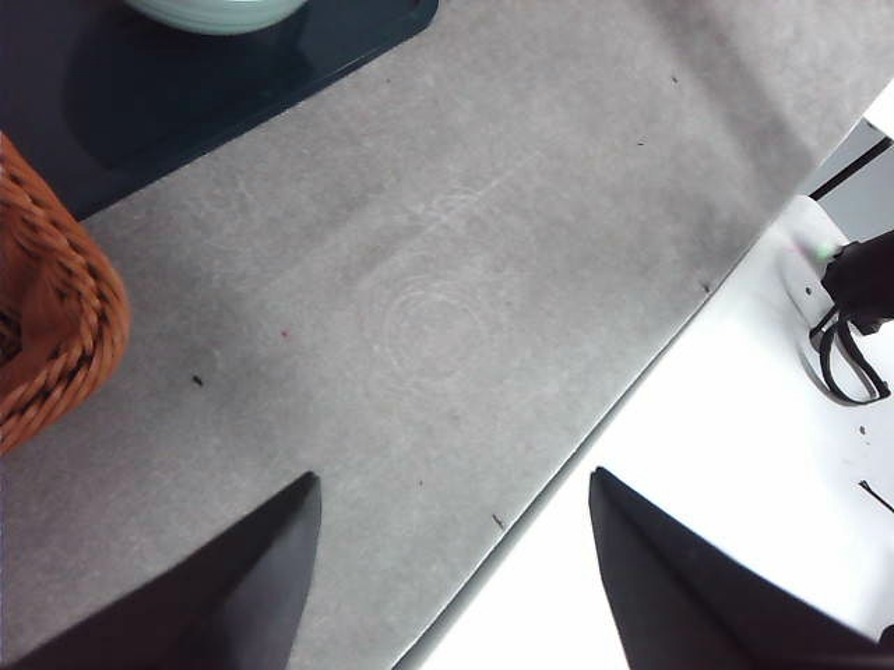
[request] If the camera pans right, does the wicker basket @ x=63, y=300 leave the frame later or earlier than whatever is at the centre right now?
[reply] earlier
[request] Dragging the bowl @ x=228, y=21 to the left in the image: away from the centre or toward the centre?
[reply] away from the centre
